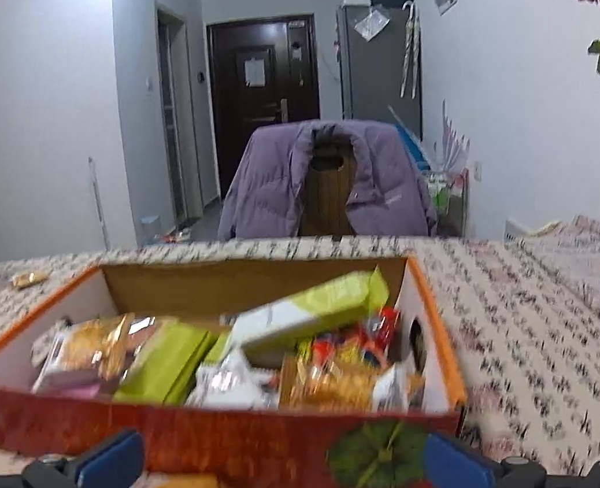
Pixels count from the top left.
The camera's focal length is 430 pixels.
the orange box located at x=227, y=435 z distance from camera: 0.2 m
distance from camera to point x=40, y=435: 0.2 m
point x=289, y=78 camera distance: 4.5 m
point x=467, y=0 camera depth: 1.7 m
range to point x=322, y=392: 0.2 m
